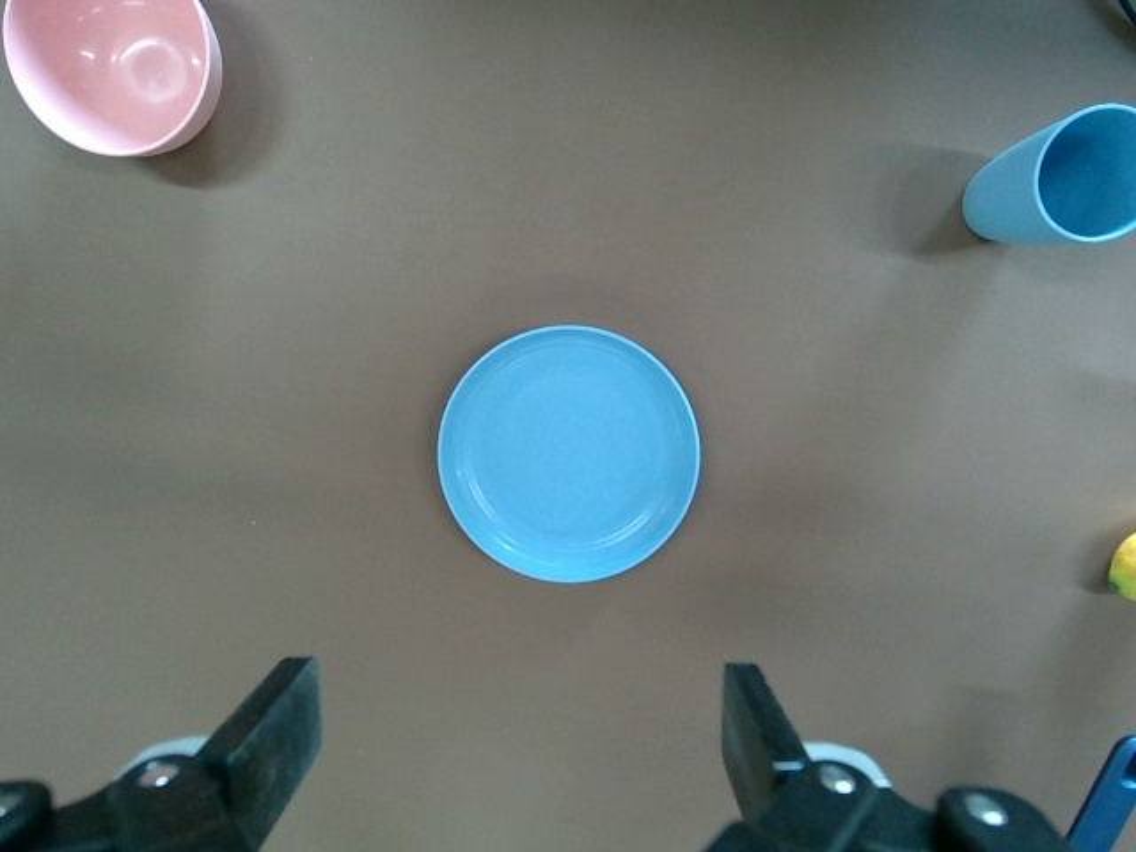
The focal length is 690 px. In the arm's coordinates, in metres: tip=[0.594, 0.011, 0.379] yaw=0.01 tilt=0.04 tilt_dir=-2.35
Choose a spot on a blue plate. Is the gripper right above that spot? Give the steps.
Blue plate: pixel (570, 433)
Spot straight below the gripper: (566, 436)
Error right in the image ≈ 0.003 m
Error up in the image ≈ 0.002 m
Image right, in the arm's axes = (cos(yaw), sin(yaw)) = (cos(0.01), sin(0.01)) = (1.000, 0.010)
Image up, in the arm's axes = (-sin(yaw), cos(yaw)) = (-0.010, 1.000)
Move = error right × image right + error up × image up = 0.003 × (1.000, 0.010) + 0.002 × (-0.010, 1.000) = (0.003, 0.002) m
New position = tip + move = (0.594, 0.011) + (0.003, 0.002) = (0.597, 0.013) m
Distance to move = √(0.003² + 0.002²) = 0.004 m
Lined up (within 0.02 m)? 0.004 < 0.02, so yes
